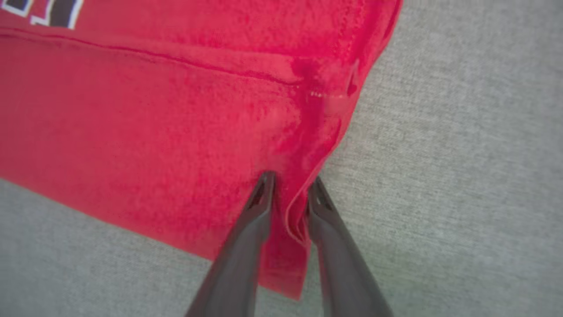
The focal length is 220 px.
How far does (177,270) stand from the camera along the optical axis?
108 millimetres

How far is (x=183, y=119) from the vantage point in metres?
0.10

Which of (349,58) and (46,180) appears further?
(46,180)

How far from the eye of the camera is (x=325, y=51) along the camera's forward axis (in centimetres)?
8.9

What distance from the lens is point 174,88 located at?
0.319 feet

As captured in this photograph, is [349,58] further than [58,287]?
No

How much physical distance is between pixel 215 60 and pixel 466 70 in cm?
10.7

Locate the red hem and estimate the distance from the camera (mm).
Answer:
[299, 206], 91 mm

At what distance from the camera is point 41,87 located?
10.5cm

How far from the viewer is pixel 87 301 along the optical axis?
12.0 cm

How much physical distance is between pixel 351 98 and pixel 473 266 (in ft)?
0.30

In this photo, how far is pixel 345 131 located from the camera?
0.296 feet

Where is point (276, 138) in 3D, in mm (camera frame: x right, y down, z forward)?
(-2, -8, 94)

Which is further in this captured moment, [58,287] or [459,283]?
[58,287]

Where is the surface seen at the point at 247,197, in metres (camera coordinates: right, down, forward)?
(-0.015, 0.018, 0.097)

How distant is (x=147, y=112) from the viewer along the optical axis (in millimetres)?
99
